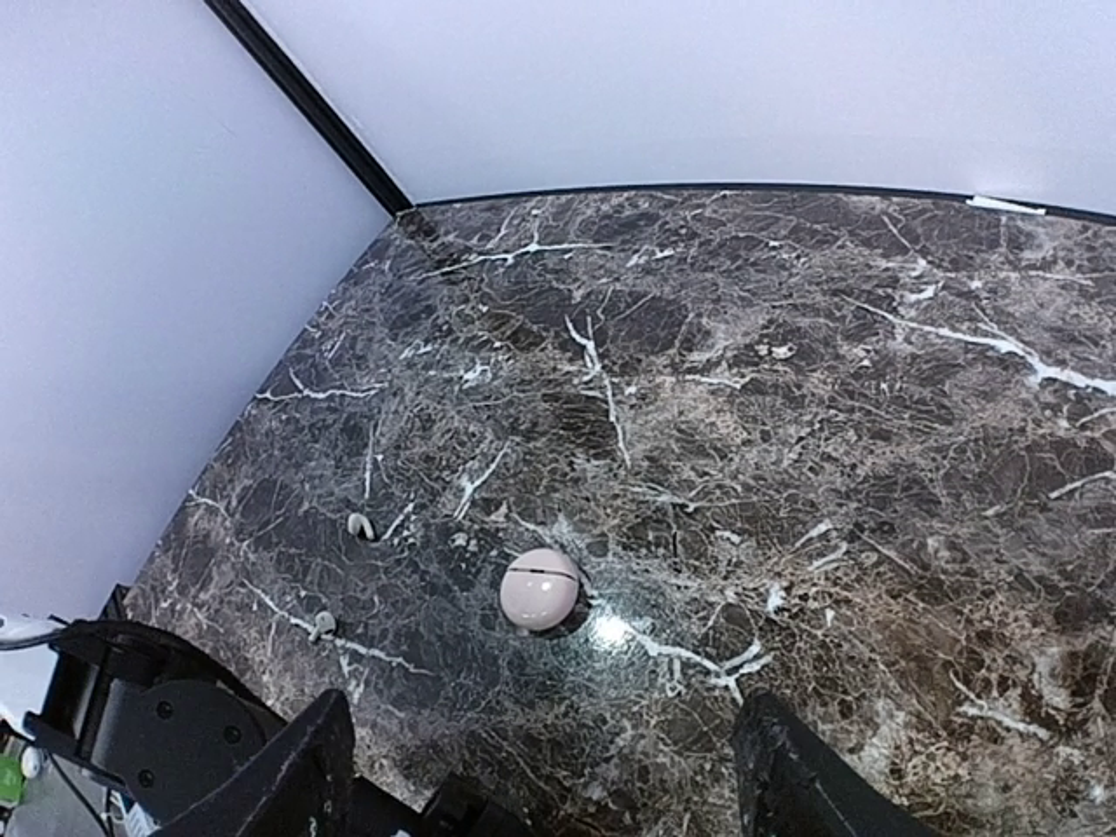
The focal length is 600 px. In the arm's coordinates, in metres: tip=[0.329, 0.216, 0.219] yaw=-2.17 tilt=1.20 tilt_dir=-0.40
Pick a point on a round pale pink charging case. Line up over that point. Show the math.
Round pale pink charging case: pixel (541, 585)
Going straight down, the gripper lands at: (752, 782)
Gap right in the image ≈ -0.102 m
Gap up in the image ≈ 0.125 m
Image right, in the arm's axes = (cos(yaw), sin(yaw)) = (cos(-2.17), sin(-2.17)) = (-0.564, -0.826)
Image up, in the arm's axes = (-sin(yaw), cos(yaw)) = (0.826, -0.564)
Move = gap right × image right + gap up × image up = -0.102 × (-0.564, -0.826) + 0.125 × (0.826, -0.564) = (0.161, 0.014) m
Goal = tip + move = (0.329, 0.216) + (0.161, 0.014) = (0.490, 0.230) m
Length of the move = √(0.161² + 0.014²) = 0.162 m
Lined up to begin with (within 0.02 m)? 0.162 ≥ 0.02, so no
